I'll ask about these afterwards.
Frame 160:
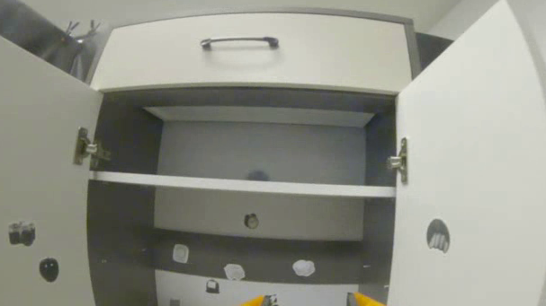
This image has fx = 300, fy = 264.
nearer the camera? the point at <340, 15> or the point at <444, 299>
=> the point at <444, 299>
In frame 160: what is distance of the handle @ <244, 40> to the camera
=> approx. 15.3 inches
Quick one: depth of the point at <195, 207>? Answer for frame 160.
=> approx. 25.7 inches
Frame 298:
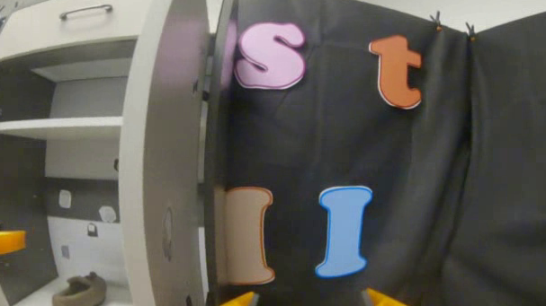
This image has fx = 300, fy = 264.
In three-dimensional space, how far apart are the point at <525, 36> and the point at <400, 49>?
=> approx. 19.5 inches
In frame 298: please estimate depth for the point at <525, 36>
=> approx. 25.0 inches
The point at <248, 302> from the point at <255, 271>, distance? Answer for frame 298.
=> approx. 25.1 inches
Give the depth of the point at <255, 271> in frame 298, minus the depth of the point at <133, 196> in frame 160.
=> 5.8 inches
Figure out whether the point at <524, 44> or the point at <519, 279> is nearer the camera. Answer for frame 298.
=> the point at <519, 279>
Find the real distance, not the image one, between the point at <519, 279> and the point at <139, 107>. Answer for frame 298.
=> approx. 38.5 inches
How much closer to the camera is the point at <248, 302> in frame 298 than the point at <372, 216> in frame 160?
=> 16.2 inches
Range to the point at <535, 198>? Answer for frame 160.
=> approx. 4.4 inches
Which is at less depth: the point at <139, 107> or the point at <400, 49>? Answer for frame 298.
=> the point at <139, 107>
